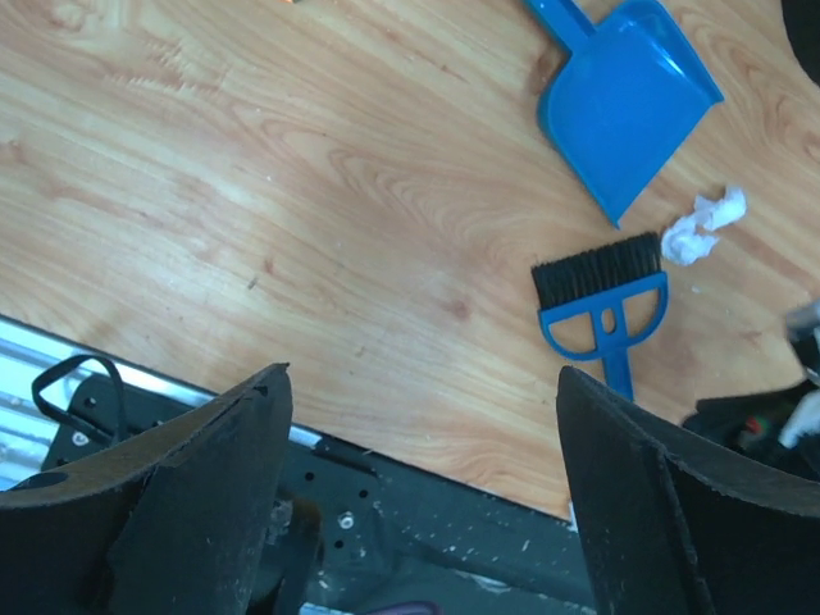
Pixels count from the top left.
gripper advance needed to reach the blue dustpan seen at [631, 95]:
11.2 in
the blue dustpan seen at [631, 95] left/right of gripper:
Right
the brush seen at [586, 285] lateral displacement relative to the gripper:
Right by 4.6 in
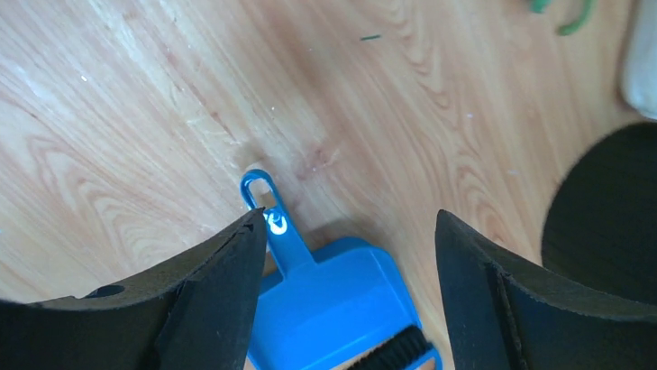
gripper advance needed to reach the blue dustpan seen at [334, 305]:
1.1 in
the blue dustpan seen at [334, 305] left/right of gripper:
Left
